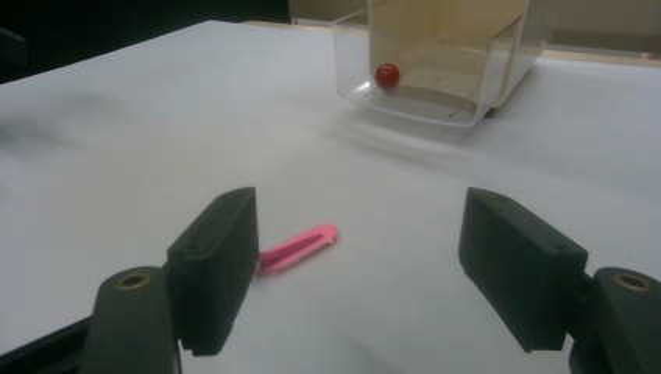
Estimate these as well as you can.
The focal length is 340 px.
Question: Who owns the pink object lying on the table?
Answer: The photo cannot show who owns the pink object.

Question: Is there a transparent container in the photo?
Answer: Yes, there is.

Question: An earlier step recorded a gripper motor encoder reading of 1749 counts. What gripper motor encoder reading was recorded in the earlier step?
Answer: The recorded gripper motor encoder reading was 1749 counts.

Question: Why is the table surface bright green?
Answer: The table surface is not bright green; it is white or pale grey.

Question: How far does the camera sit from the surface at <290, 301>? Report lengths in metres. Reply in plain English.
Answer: Roughly 0.167m from the viewpoint.

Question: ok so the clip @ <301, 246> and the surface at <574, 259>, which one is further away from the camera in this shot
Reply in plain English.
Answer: I think the clip @ <301, 246>.

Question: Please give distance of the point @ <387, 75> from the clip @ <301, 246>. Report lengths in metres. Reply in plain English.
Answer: 0.126m

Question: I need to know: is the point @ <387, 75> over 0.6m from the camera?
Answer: No

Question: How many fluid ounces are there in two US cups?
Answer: 16 US fluid ounces.

